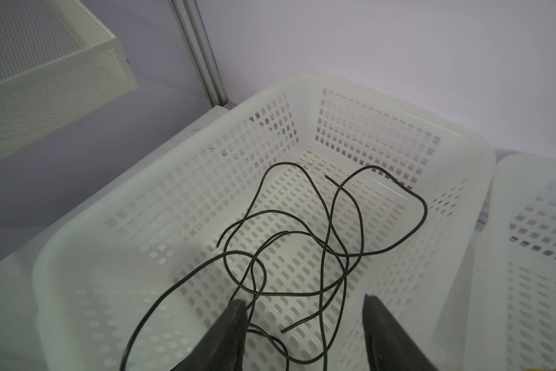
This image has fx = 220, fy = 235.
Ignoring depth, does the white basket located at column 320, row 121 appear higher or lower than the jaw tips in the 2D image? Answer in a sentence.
The white basket located at column 320, row 121 is higher in the 2D image.
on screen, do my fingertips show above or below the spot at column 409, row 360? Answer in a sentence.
The fingertips appear above the spot at column 409, row 360 in the 2D image.
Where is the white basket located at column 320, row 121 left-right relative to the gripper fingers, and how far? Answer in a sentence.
To be in line with the white basket located at column 320, row 121, the fingertips should slide 0.031 meters to the right.
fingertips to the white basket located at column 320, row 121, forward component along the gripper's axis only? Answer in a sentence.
Depth-wise, along the approach, the white basket located at column 320, row 121 lies in front of the fingers by 0.278 meters.
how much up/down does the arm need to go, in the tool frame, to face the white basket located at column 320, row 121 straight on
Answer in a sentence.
In the gripper's frame, the white basket located at column 320, row 121 sits relative to its pointing line, up or down, at 0.020 meters up.
